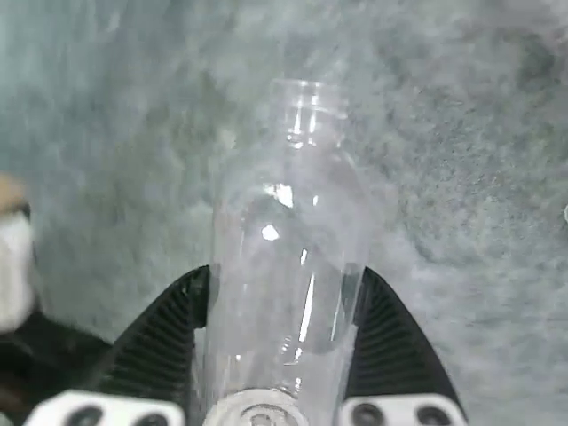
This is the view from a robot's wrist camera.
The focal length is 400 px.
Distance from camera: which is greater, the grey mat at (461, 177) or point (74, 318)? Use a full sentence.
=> Depth comparison of the grey mat at (461, 177) and point (74, 318): the farther is point (74, 318).
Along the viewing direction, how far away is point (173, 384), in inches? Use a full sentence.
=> Point (173, 384) lies at roughly 3.3 in from the camera.
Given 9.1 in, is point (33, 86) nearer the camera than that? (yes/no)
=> Yes.
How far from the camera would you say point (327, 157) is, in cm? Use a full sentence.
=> Point (327, 157) has a depth from the camera of 16.4 cm.
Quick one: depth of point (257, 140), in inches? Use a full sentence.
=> Point (257, 140) appears at a camera distance of 6.5 in.
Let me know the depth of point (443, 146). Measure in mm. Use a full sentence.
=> Looking through the camera, point (443, 146) is about 168 mm away.
